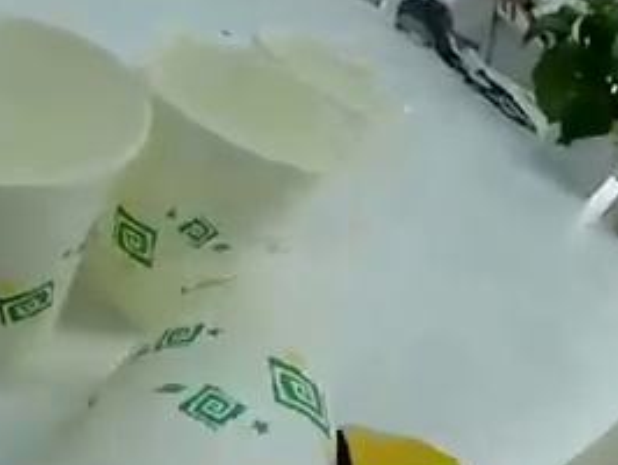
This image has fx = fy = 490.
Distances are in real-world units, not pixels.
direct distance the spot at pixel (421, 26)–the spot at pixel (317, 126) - 92.0 cm
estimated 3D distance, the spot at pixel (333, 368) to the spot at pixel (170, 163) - 11.6 cm
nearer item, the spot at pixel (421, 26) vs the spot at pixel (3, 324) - The spot at pixel (3, 324)
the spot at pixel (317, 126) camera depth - 15.3 cm
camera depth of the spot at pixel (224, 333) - 10.6 cm
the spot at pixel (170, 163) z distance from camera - 11.8 cm
